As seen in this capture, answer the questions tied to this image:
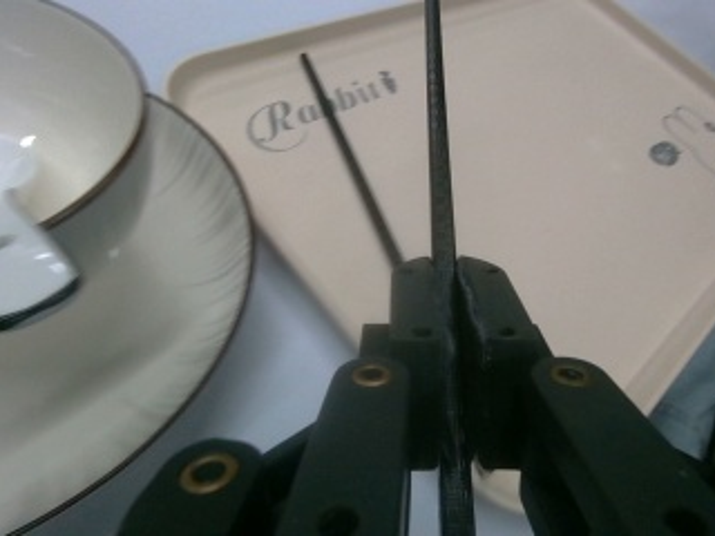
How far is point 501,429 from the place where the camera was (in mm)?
77

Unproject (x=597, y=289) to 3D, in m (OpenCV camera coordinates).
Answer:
(0.123, 0.011, 0.237)

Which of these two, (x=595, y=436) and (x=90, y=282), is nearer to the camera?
(x=595, y=436)

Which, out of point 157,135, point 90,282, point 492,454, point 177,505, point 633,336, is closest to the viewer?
point 177,505

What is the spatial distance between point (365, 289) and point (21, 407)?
4.91 inches

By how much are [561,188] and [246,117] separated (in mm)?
178

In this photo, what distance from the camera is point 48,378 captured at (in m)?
0.164

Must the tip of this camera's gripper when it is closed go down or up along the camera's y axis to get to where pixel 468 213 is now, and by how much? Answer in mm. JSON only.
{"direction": "up", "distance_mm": 35}

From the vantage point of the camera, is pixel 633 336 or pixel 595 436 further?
pixel 633 336

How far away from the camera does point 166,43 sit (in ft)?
0.870

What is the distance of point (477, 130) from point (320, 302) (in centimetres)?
15.1

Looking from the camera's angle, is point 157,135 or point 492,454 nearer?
point 492,454

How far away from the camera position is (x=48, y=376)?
0.539ft

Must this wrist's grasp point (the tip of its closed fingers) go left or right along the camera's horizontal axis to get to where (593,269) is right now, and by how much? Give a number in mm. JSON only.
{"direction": "right", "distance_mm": 104}

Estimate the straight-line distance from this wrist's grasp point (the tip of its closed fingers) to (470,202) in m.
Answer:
0.150

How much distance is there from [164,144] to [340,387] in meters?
0.170

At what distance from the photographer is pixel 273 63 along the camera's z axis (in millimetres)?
274

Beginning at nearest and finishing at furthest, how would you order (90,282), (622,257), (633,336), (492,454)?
(492,454) < (90,282) < (633,336) < (622,257)

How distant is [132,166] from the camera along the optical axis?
13.8 cm

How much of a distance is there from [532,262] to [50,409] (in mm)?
206

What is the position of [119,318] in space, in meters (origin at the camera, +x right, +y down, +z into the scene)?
(-0.084, 0.018, 0.178)

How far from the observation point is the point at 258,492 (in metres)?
0.058

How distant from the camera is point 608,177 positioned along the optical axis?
28.5cm

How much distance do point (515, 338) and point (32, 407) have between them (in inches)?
6.09

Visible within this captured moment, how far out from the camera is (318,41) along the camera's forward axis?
28.9 centimetres

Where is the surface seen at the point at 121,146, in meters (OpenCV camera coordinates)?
(-0.071, -0.037, 0.153)

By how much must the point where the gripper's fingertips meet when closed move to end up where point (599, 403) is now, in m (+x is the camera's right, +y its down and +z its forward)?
(0.013, 0.012, -0.049)
